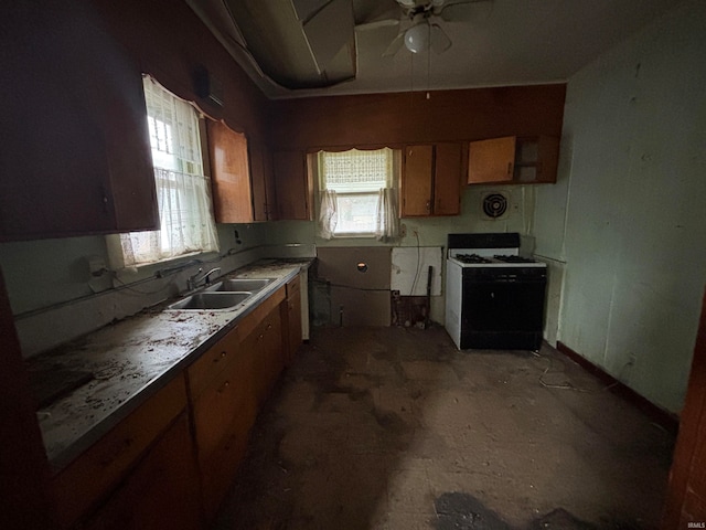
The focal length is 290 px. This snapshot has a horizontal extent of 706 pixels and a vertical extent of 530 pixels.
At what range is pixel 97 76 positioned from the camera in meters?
1.01

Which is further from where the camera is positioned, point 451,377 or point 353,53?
point 451,377

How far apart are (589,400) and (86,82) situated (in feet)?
10.9

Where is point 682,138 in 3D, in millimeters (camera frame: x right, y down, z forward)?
(2000, -767, 1742)

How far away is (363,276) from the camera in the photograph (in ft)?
11.6

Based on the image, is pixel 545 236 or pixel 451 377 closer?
pixel 451 377

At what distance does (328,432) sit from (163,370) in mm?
1248

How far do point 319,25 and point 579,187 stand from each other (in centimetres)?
251

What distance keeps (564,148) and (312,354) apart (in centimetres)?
318

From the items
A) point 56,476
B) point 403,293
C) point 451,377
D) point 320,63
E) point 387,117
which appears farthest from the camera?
point 403,293

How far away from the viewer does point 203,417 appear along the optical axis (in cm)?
121

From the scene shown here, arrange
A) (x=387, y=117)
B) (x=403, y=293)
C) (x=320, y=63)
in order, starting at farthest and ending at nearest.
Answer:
1. (x=403, y=293)
2. (x=387, y=117)
3. (x=320, y=63)

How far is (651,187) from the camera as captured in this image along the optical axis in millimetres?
1914

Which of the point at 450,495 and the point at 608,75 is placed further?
the point at 608,75

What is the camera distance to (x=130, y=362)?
41.3 inches

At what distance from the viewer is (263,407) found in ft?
6.73

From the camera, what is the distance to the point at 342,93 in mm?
2967

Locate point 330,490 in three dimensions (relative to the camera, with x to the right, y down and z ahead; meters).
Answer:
(-0.12, 1.16, 1.47)

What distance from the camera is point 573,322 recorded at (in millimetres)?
2680

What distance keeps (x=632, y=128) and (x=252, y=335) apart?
2.98m

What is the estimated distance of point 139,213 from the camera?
1216 mm

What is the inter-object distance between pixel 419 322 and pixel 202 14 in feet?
11.0

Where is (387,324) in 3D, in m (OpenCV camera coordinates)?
(0.44, 0.74, 3.60)
